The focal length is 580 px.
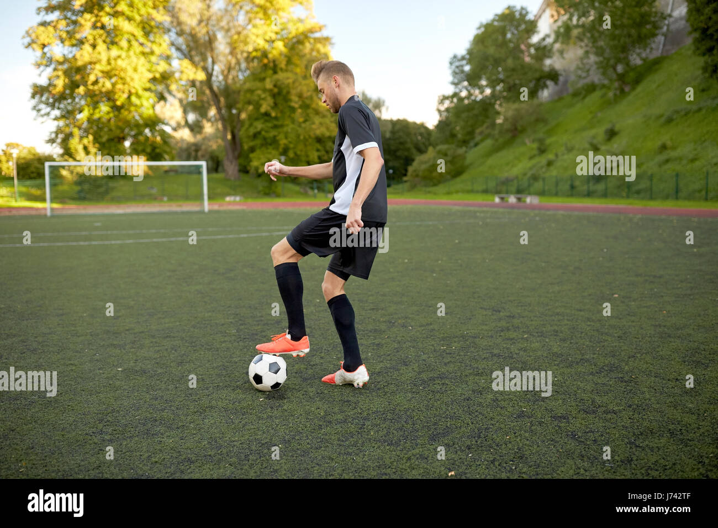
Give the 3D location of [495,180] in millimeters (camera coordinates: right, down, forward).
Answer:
(11655, -7087, 49438)

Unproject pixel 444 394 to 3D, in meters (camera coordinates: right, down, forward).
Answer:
(0.53, 0.80, 3.58)

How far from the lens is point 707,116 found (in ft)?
126

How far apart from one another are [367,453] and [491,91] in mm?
72317

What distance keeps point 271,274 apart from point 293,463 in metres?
5.97

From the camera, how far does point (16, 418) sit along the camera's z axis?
10.5ft

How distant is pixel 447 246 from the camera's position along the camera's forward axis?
11922 mm

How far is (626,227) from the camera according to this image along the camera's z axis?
15133 mm

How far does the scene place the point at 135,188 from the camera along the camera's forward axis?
34.8 metres

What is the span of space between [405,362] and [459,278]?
3.88m

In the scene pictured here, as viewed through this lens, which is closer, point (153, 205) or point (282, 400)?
point (282, 400)

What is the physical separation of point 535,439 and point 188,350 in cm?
280

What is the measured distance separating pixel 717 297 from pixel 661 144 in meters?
35.9

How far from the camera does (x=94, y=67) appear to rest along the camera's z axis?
35469mm

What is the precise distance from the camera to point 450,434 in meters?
2.97

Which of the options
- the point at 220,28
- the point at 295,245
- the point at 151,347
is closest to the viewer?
the point at 295,245

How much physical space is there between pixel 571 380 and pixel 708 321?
2.38m

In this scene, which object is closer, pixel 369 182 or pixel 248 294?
pixel 369 182

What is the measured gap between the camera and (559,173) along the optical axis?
4444 cm

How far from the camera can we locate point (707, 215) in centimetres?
1936

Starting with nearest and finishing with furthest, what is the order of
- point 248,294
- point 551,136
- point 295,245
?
point 295,245 < point 248,294 < point 551,136

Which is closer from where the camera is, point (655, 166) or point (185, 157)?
point (655, 166)
